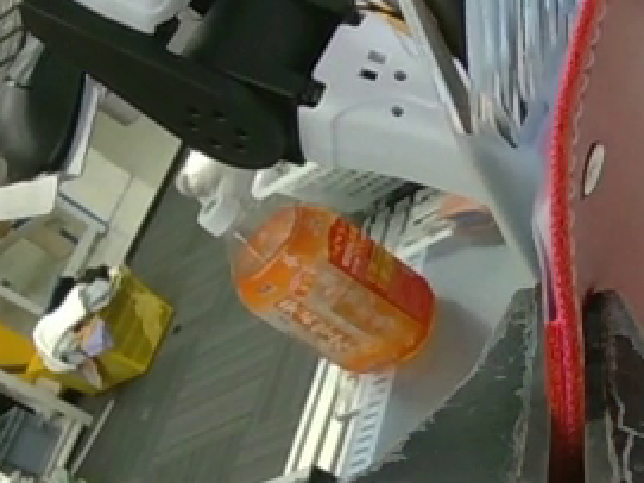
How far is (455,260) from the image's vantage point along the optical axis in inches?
35.33

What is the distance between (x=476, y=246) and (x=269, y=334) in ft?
7.38

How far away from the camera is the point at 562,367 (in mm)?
106

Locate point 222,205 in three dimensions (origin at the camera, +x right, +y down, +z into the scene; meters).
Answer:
(-0.070, -0.028, 0.820)

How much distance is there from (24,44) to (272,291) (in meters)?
0.27

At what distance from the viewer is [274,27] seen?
0.48 m

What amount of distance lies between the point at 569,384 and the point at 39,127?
0.56 metres

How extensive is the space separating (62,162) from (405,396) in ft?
1.14

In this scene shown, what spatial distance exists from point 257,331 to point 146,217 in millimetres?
1625

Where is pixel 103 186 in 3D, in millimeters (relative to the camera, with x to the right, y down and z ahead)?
(-863, -232, 4591)

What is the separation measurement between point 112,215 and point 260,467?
2096mm

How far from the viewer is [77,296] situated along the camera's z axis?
3.71 metres

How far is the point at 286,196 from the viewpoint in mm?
1081

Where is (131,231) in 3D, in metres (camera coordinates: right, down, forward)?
(-0.748, -0.045, 4.581)

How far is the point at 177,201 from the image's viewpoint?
181.26 inches

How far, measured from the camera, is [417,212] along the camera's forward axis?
1.00m

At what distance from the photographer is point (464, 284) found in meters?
0.86

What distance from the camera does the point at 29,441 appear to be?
3.78m
